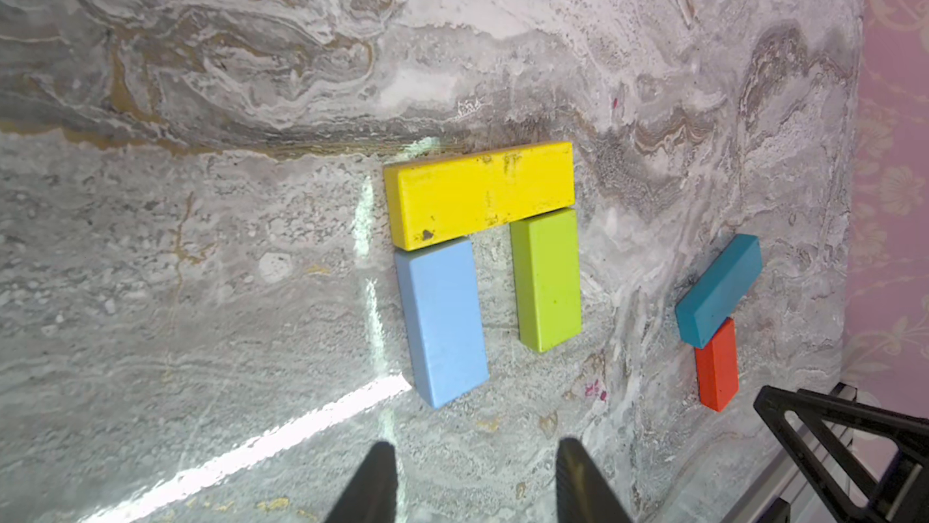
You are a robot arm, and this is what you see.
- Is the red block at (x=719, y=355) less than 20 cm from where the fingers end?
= Nope
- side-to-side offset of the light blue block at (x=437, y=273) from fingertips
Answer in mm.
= 16 left
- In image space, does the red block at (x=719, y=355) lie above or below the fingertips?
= Above
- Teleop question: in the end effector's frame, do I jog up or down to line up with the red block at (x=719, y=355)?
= down
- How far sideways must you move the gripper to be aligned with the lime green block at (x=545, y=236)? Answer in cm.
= 3.1 right
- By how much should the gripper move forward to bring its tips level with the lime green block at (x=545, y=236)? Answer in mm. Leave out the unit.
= 113
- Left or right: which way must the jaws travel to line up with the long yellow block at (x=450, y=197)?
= left
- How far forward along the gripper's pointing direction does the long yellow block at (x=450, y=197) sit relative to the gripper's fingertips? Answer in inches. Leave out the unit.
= 3.6
